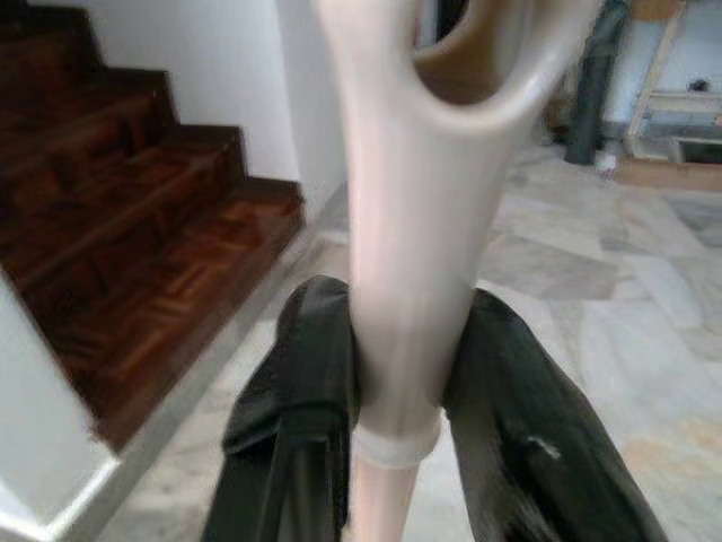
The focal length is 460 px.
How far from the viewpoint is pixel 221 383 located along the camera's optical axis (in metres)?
1.064

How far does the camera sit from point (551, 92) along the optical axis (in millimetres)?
62

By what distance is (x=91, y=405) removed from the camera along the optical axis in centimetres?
81.1

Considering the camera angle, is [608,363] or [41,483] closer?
[41,483]

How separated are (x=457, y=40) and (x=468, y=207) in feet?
0.080

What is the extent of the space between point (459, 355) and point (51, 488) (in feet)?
2.873

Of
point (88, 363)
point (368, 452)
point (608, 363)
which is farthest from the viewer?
point (608, 363)

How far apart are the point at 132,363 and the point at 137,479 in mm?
218

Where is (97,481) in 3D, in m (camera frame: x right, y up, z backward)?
(-0.458, -0.360, -0.789)

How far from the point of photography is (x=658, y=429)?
927mm

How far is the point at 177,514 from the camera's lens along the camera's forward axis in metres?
0.832

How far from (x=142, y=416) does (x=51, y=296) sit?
1.015 ft

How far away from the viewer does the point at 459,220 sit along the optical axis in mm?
63

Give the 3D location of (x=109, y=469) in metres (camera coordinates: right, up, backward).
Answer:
(-0.448, -0.347, -0.808)

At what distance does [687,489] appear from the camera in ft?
2.751

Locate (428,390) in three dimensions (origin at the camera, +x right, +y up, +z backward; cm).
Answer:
(1.2, -2.2, -8.6)

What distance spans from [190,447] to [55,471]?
9.90 inches

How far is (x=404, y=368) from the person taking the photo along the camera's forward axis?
0.080 m

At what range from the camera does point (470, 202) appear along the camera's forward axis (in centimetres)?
6.3

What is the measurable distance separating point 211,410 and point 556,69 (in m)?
1.060

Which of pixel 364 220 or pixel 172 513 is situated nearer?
pixel 364 220

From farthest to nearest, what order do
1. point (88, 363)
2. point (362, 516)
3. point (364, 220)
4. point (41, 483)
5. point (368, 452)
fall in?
point (88, 363) → point (41, 483) → point (362, 516) → point (368, 452) → point (364, 220)

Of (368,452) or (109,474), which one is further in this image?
(109,474)
